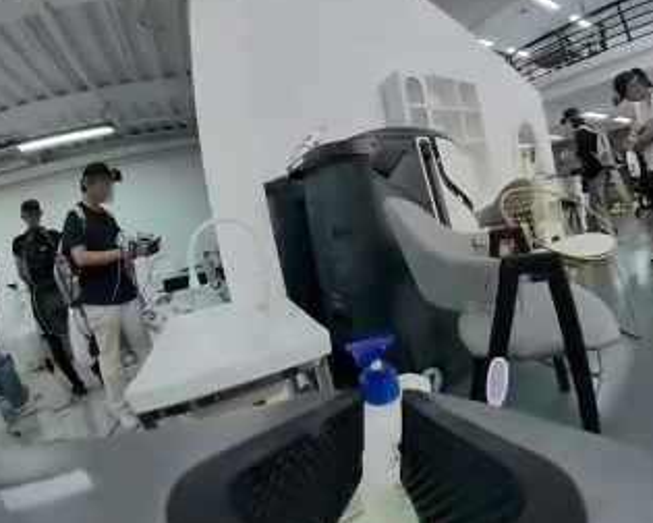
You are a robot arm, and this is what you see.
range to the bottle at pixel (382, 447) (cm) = 22
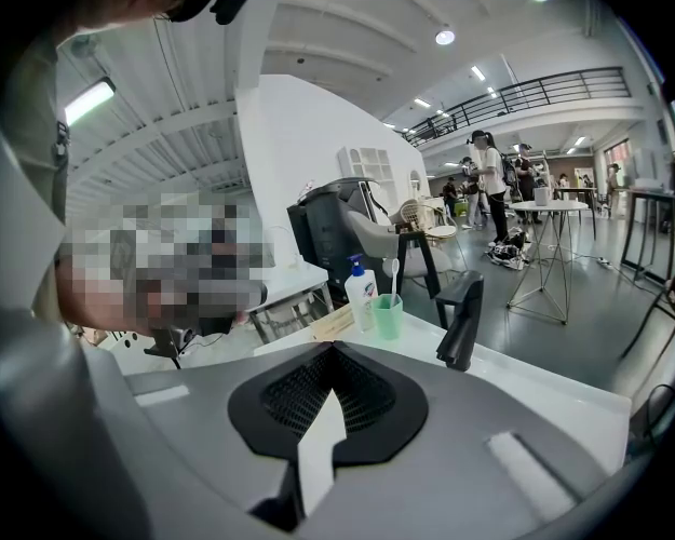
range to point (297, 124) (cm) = 189
